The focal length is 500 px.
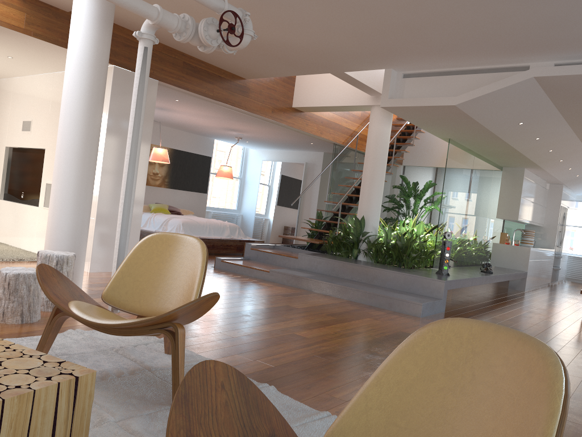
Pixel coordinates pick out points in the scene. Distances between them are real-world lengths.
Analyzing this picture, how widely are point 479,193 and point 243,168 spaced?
6.17m

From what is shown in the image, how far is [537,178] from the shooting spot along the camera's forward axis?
1032cm

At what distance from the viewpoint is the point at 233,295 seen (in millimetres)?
5262

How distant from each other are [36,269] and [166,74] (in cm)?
409

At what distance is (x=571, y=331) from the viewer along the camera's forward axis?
5638 millimetres

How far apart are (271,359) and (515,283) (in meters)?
7.52

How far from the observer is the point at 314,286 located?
6126mm

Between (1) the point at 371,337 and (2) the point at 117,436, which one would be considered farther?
(1) the point at 371,337

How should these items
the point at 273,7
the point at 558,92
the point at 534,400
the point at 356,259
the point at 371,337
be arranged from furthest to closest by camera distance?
the point at 356,259
the point at 558,92
the point at 273,7
the point at 371,337
the point at 534,400

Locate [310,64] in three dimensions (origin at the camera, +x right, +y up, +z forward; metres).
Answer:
(0.23, 1.84, 6.01)

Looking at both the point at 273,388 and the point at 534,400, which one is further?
the point at 273,388

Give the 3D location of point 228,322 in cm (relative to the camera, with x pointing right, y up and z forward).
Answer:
(-50, -83, 405)

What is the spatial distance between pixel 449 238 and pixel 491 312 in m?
1.05

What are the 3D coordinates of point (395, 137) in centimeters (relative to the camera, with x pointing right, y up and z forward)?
(190, 146, 913)

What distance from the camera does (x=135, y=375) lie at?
260 centimetres

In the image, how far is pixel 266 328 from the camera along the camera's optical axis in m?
4.00

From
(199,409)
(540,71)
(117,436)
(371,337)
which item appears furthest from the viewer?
(540,71)

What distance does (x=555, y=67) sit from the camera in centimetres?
477

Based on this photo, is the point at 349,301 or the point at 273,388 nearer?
the point at 273,388

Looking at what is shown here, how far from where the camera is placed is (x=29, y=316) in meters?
3.33

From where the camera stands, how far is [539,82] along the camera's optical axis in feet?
16.5

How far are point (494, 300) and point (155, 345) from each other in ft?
19.2

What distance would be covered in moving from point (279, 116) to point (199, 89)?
65.4 inches
